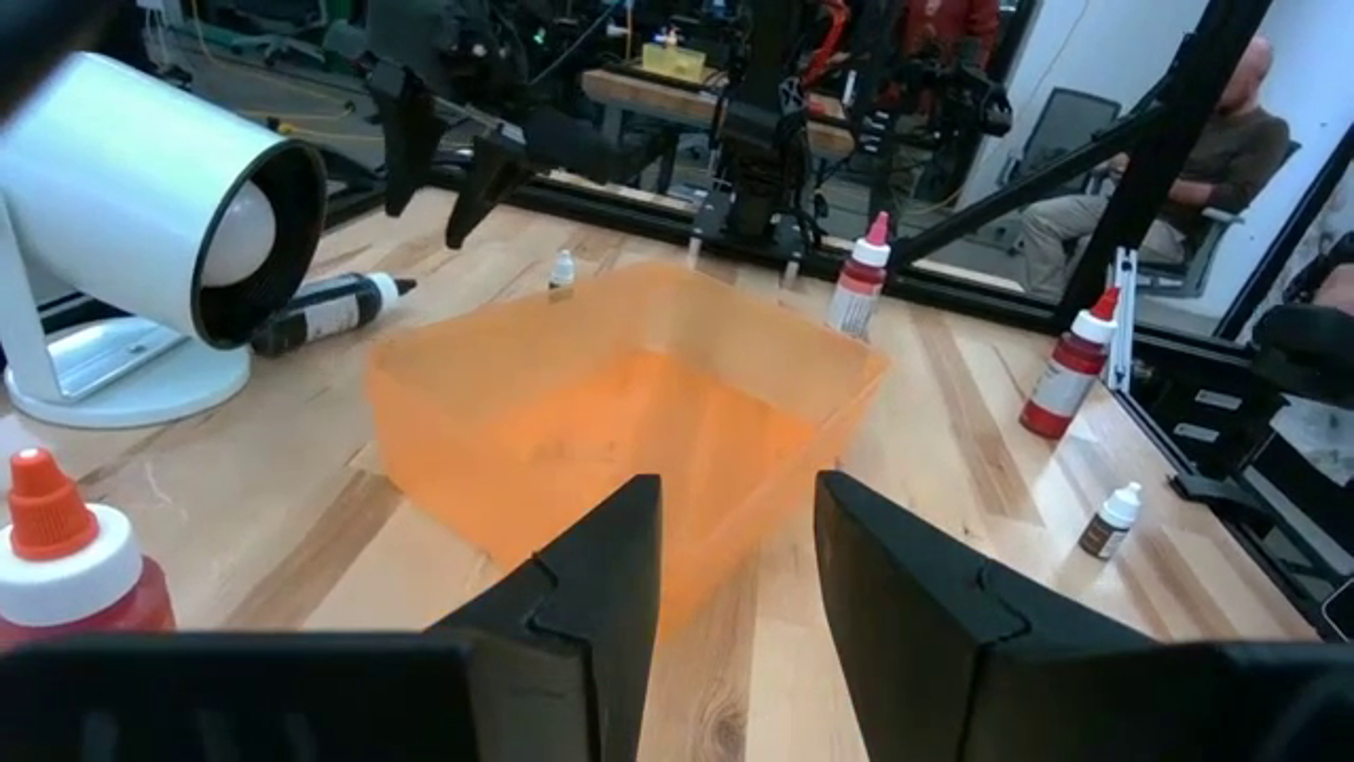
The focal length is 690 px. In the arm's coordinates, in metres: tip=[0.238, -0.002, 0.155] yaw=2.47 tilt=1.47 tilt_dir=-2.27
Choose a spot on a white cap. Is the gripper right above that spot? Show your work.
White cap: pixel (1122, 509)
Spot straight below the gripper: below the image
Error right in the image ≈ 0.278 m
Error up in the image ≈ 0.237 m
Image right, in the arm's axes = (cos(yaw), sin(yaw)) = (cos(2.47), sin(2.47)) = (-0.783, 0.622)
Image up, in the arm's axes = (-sin(yaw), cos(yaw)) = (-0.622, -0.783)
Move = error right × image right + error up × image up = 0.278 × (-0.783, 0.622) + 0.237 × (-0.622, -0.783) = (-0.365, -0.013) m
Target = tip + move = (0.238, -0.002) + (-0.365, -0.013) = (-0.127, -0.015) m
Distance to move = √((-0.365)² + (-0.013)²) = 0.365 m
Lined up (within 0.02 m)? 0.365 ≥ 0.02, so no
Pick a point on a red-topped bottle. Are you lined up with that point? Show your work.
Red-topped bottle: pixel (81, 585)
Spot straight below the gripper: below the image
Error right in the image ≈ -0.134 m
Error up in the image ≈ 0.029 m
Image right, in the arm's axes = (cos(yaw), sin(yaw)) = (cos(2.47), sin(2.47)) = (-0.783, 0.622)
Image up, in the arm's axes = (-sin(yaw), cos(yaw)) = (-0.622, -0.783)
Move = error right × image right + error up × image up = -0.134 × (-0.783, 0.622) + 0.029 × (-0.622, -0.783) = (0.087, -0.106) m
Target = tip + move = (0.238, -0.002) + (0.087, -0.106) = (0.325, -0.108) m
Distance to move = √(0.087² + (-0.106)²) = 0.137 m
Lined up (within 0.02 m)? 0.137 ≥ 0.02, so no
